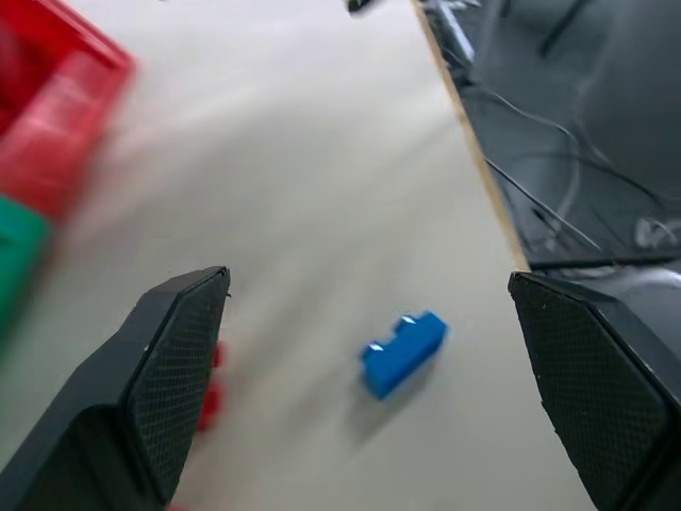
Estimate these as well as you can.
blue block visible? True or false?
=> True
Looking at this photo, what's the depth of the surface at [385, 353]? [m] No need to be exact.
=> About 0.15 metres
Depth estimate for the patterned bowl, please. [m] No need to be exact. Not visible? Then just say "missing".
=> missing
